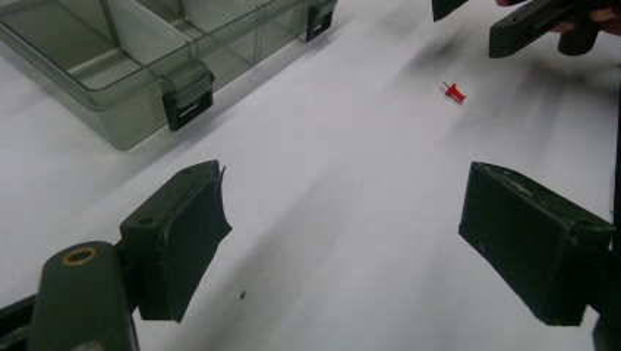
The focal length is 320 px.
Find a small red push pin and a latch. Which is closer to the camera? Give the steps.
Small red push pin: at (453, 92), depth ≈ 22.8 cm
Latch: at (186, 84), depth ≈ 14.5 cm
Comparison: 14.5 < 22.8
Closer: latch
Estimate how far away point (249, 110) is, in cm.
18.4
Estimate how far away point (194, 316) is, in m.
0.123
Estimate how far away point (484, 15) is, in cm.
31.5
